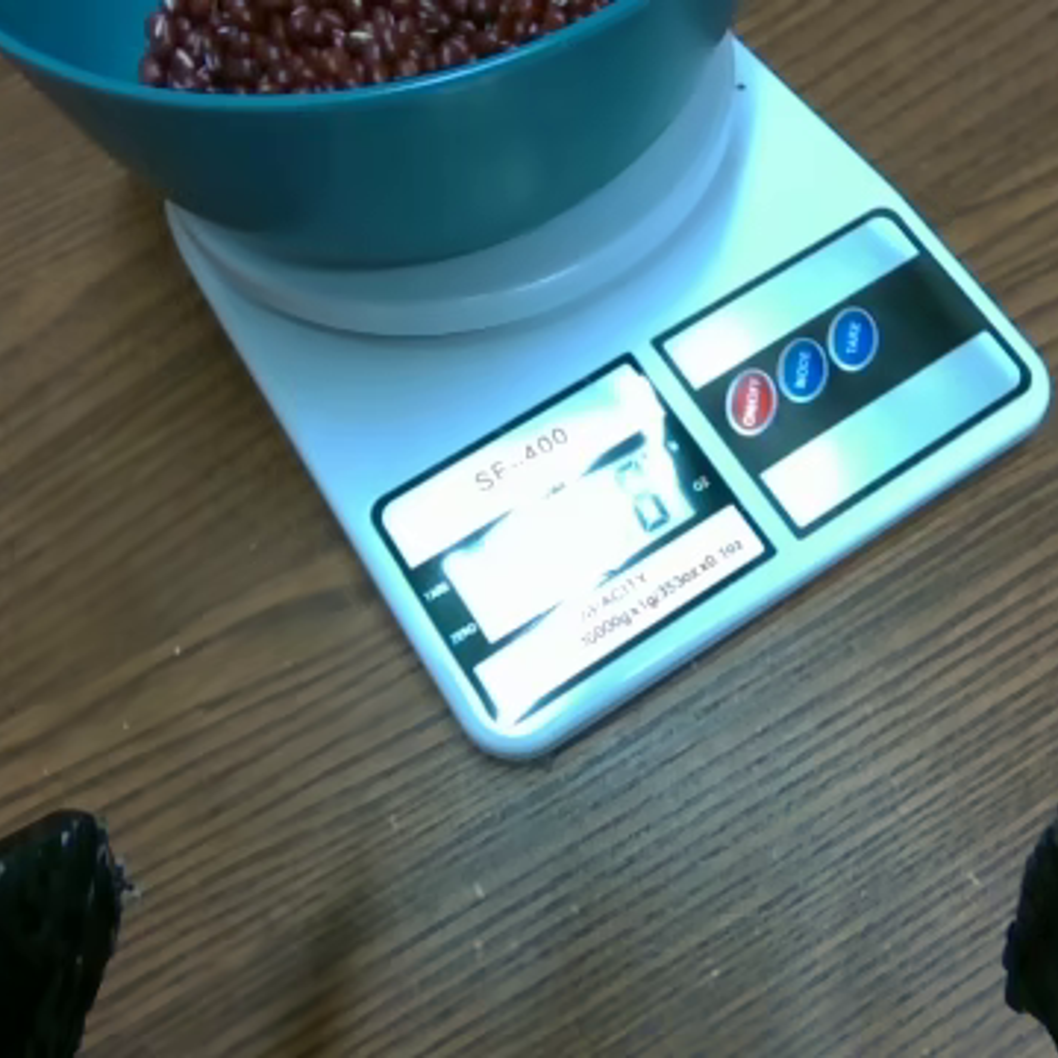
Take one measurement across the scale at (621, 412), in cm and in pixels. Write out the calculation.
Actual size ≈ 15.0 cm
Edge pixels: (327, 498), (870, 170)
Size in pixels = √((870 − 327)² + (498 − 170)²) = 634 px
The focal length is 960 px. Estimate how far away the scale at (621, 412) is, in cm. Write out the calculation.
Depth = focal length × actual size ÷ size in pixels = 960 × 15.0 ÷ 634 = 22.7 cm
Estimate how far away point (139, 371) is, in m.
0.247
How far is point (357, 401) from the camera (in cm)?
21.4
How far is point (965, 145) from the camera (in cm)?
26.1
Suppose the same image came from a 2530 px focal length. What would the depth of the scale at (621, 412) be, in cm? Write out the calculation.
Depth = focal length × actual size ÷ size in pixels = 2530 × 15.0 ÷ 634 = 59.9 cm
